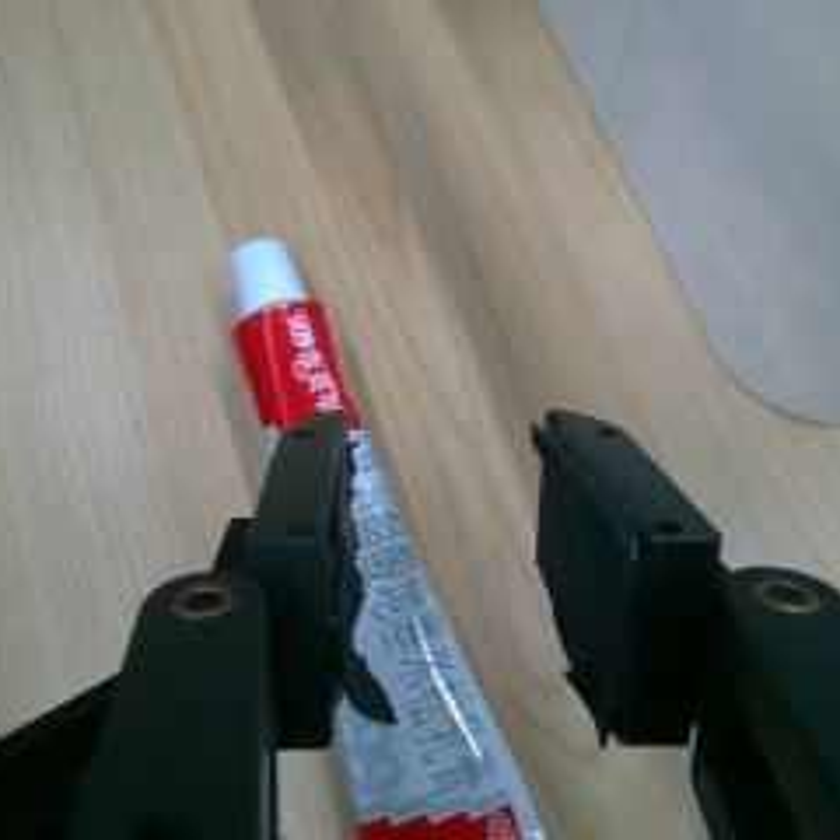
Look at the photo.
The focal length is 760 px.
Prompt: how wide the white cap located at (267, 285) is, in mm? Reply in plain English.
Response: Around 13 millimetres across.

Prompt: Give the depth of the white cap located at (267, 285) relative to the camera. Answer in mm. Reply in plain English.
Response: The depth is 161 millimetres.

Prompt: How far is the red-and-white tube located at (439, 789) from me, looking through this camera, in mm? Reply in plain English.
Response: 116 millimetres or so.

